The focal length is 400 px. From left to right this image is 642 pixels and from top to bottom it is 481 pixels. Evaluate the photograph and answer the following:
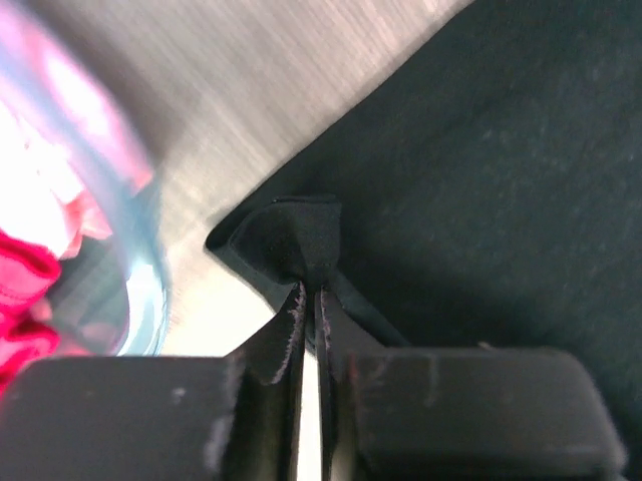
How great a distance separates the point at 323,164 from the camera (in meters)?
0.174

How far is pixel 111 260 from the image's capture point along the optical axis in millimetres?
207

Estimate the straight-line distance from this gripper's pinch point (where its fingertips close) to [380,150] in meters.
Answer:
0.068

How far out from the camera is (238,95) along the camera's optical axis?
0.158 metres

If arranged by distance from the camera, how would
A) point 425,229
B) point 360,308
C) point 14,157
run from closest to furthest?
point 14,157
point 425,229
point 360,308

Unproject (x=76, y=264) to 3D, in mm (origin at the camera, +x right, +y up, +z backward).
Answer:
(-131, -11, -209)

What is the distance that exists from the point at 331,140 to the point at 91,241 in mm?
133

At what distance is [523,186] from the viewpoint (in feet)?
0.577

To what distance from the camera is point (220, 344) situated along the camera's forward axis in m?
0.238

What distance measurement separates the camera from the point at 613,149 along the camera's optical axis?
0.544 ft

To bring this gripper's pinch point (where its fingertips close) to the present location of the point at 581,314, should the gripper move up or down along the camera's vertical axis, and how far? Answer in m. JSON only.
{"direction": "down", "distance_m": 0.021}

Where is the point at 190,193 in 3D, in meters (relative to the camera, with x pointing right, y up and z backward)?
(-0.061, 0.023, -0.183)

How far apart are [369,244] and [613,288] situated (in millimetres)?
132

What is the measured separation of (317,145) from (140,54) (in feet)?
0.253

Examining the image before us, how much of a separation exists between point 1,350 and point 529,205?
259 mm

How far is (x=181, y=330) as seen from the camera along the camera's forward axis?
233mm

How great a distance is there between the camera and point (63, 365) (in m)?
0.034

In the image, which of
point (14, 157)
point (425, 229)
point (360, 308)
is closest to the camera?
point (14, 157)

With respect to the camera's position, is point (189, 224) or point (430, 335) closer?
point (189, 224)

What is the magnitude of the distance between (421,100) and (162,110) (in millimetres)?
107

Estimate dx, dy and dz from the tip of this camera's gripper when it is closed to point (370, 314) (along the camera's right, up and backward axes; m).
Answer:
(0.030, -0.021, -0.067)

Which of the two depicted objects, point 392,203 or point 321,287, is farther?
point 392,203

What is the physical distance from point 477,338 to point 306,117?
0.158m

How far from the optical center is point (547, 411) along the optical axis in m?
0.031

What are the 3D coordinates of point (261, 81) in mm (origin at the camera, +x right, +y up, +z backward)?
(-24, 64, -155)

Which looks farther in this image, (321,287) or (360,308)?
(360,308)

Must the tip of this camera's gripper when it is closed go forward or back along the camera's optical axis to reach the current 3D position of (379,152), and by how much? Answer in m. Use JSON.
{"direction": "forward", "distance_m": 0.021}
